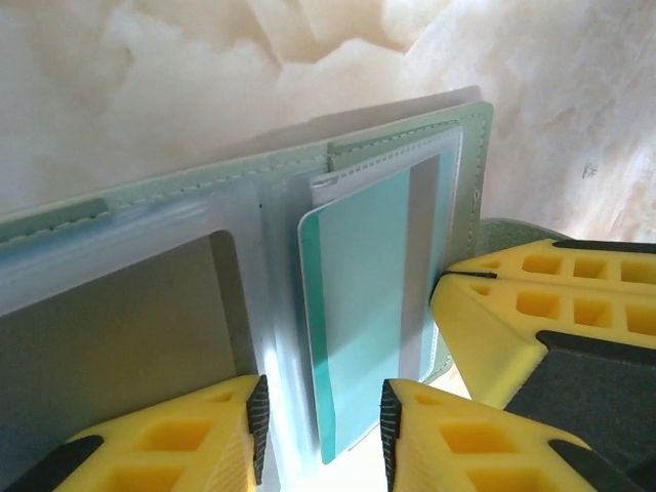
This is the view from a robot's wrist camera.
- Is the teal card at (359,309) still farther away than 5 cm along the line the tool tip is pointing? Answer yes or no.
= No.
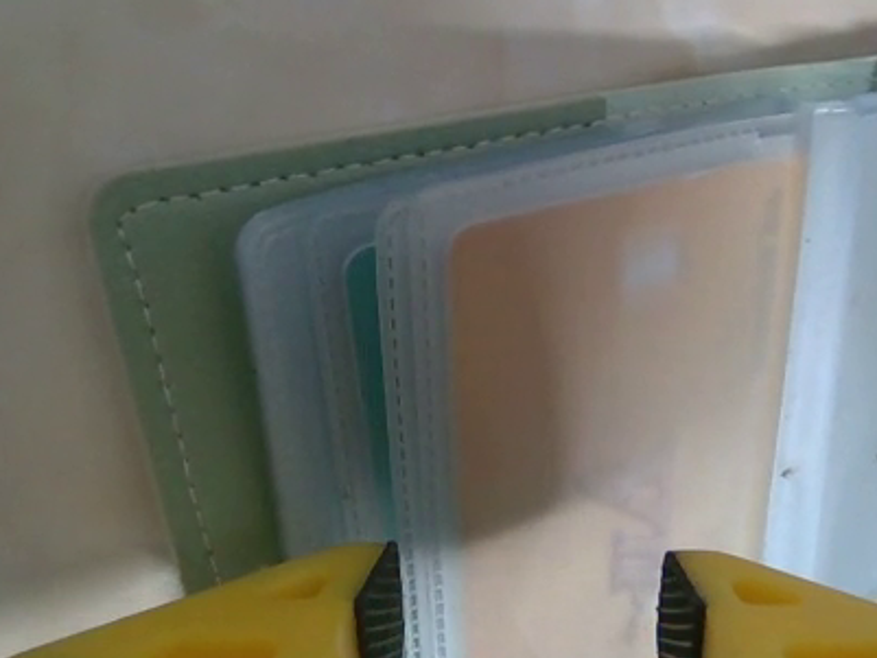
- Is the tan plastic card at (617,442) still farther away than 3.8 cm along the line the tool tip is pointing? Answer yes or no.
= No.
